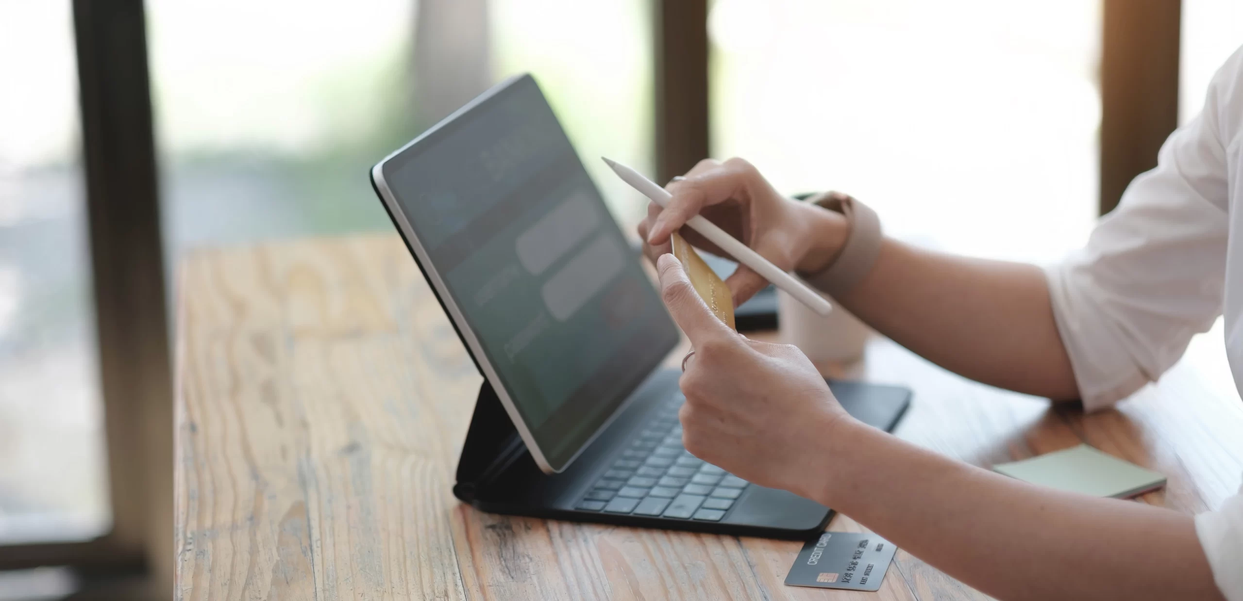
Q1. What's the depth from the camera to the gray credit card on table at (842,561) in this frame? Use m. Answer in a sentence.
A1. The distance from the camera to the gray credit card on table at (842,561) is 0.887 m.

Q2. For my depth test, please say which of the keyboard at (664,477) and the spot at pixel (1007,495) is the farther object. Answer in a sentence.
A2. When the keyboard at (664,477) and the spot at pixel (1007,495) are compared by camera distance, the farther is the keyboard at (664,477).

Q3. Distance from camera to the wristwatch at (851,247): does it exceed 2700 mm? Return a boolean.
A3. false

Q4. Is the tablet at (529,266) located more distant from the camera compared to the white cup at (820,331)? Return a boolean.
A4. false

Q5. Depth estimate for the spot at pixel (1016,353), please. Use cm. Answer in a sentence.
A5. The spot at pixel (1016,353) has a depth from the camera of 109.0 cm.

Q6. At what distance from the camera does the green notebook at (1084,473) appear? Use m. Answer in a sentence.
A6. Along the camera's viewing axis, the green notebook at (1084,473) is 0.987 m out.

